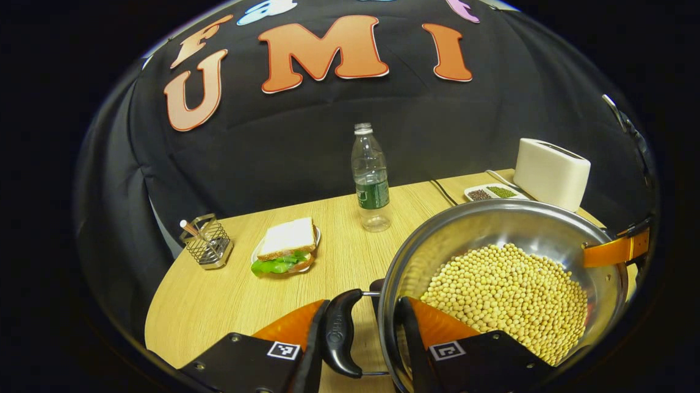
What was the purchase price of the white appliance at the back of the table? The price of the appliance cannot be determined from the photo.
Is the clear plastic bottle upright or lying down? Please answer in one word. Upright
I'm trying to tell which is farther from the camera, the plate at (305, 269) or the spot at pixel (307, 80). spot at pixel (307, 80)
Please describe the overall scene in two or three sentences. A wooden table stands before a black cloth backdrop decorated with large colored letters. On the table are a sandwich, a clear plastic bottle, a small wire basket, a white toaster-like appliance and a dish with small dark and green contents. In the foreground, gripper jaws with orange fingers are beside a metal pot containing round, pale yellow beans.
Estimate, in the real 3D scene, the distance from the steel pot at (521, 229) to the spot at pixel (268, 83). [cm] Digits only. 59.2
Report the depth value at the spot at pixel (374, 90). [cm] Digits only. 41.0
